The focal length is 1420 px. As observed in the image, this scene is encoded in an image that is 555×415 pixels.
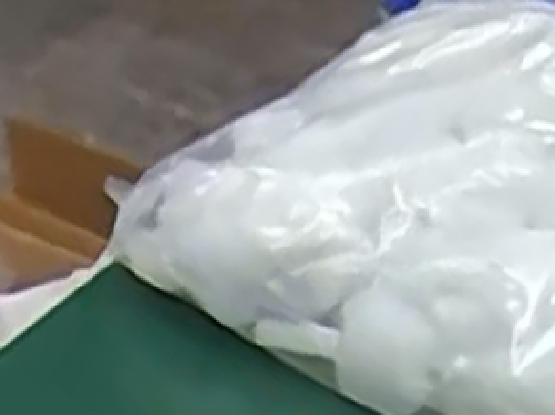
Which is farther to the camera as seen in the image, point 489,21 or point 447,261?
point 489,21

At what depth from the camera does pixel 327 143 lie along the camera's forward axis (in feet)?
1.97

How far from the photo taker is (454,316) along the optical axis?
53.4 cm

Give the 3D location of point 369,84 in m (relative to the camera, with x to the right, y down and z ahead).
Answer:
(0.041, -0.056, 0.653)

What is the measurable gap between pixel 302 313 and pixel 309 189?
0.05 meters

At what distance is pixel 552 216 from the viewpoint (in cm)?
55.4

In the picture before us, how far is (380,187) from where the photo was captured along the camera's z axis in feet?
1.86

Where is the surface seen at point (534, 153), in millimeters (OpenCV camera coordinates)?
(103, -22, 580)

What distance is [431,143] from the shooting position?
601 millimetres

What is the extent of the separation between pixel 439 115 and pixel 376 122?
2.7cm

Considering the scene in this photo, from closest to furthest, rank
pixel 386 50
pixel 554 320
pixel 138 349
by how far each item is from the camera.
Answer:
pixel 554 320
pixel 138 349
pixel 386 50

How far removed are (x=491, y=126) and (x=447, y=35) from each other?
0.11m

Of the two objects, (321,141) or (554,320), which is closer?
(554,320)

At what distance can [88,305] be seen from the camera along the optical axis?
0.58 m

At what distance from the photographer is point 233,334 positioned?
55.9 centimetres

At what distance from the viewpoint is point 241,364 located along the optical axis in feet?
1.82

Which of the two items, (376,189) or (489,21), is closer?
(376,189)

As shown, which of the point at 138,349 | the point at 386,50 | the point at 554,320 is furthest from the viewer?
the point at 386,50

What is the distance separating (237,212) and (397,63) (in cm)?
12.7

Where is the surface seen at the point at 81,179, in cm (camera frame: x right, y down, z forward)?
(-16.0, -2.3, 115.1)

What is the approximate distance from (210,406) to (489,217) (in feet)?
0.44

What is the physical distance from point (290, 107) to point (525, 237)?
0.14m

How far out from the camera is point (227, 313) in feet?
1.84
